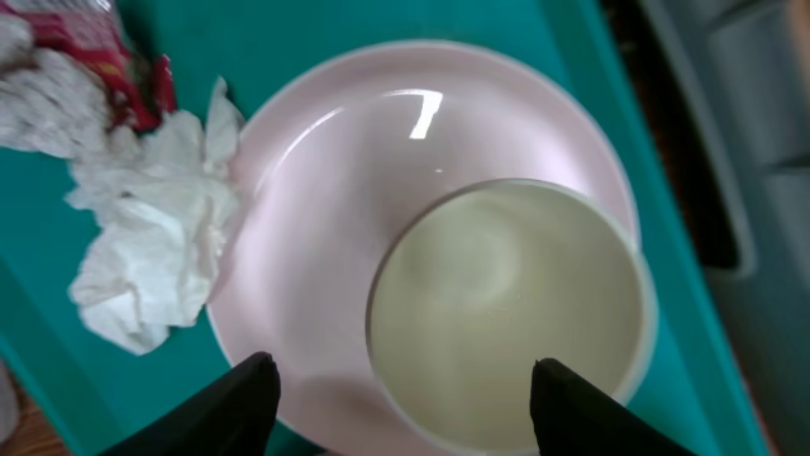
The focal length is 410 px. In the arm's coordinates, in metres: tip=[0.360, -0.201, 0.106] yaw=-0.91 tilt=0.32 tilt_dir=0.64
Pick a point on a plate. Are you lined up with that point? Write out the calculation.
Plate: at (328, 165)
Going straight down, the gripper lands at: (403, 272)
Offset right in the image ≈ -0.035 m
Offset up in the image ≈ 0.048 m
Image right, in the arm's axes = (cos(yaw), sin(yaw)) = (cos(-0.91), sin(-0.91)) = (0.614, -0.790)
Image up, in the arm's axes = (-sin(yaw), cos(yaw)) = (0.790, 0.614)
Move = offset right × image right + offset up × image up = -0.035 × (0.614, -0.790) + 0.048 × (0.790, 0.614) = (0.016, 0.057) m
Goal = tip + move = (0.360, -0.201) + (0.016, 0.057) = (0.376, -0.144) m
Length of the move = √(0.016² + 0.057²) = 0.059 m
Lined up (within 0.02 m)? 0.059 ≥ 0.02, so no
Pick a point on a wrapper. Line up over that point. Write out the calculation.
Wrapper: at (87, 51)
Going straight down, the gripper lands at: (403, 272)
Offset right in the image ≈ -0.124 m
Offset up in the image ≈ 0.091 m
Image right, in the arm's axes = (cos(yaw), sin(yaw)) = (cos(-0.91), sin(-0.91)) = (0.614, -0.790)
Image up, in the arm's axes = (-sin(yaw), cos(yaw)) = (0.790, 0.614)
Move = offset right × image right + offset up × image up = -0.124 × (0.614, -0.790) + 0.091 × (0.790, 0.614) = (-0.004, 0.154) m
Goal = tip + move = (0.360, -0.201) + (-0.004, 0.154) = (0.356, -0.047) m
Length of the move = √((-0.004)² + 0.154²) = 0.154 m
Lined up before the move (within 0.02 m)? 0.154 ≥ 0.02, so no
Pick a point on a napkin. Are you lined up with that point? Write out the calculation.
Napkin: at (144, 247)
Going straight down, the gripper lands at: (403, 272)
Offset right in the image ≈ -0.105 m
Offset up in the image ≈ 0.015 m
Image right, in the arm's axes = (cos(yaw), sin(yaw)) = (cos(-0.91), sin(-0.91)) = (0.614, -0.790)
Image up, in the arm's axes = (-sin(yaw), cos(yaw)) = (0.790, 0.614)
Move = offset right × image right + offset up × image up = -0.105 × (0.614, -0.790) + 0.015 × (0.790, 0.614) = (-0.053, 0.092) m
Goal = tip + move = (0.360, -0.201) + (-0.053, 0.092) = (0.307, -0.109) m
Length of the move = √((-0.053)² + 0.092²) = 0.106 m
Lined up (within 0.02 m)? 0.106 ≥ 0.02, so no
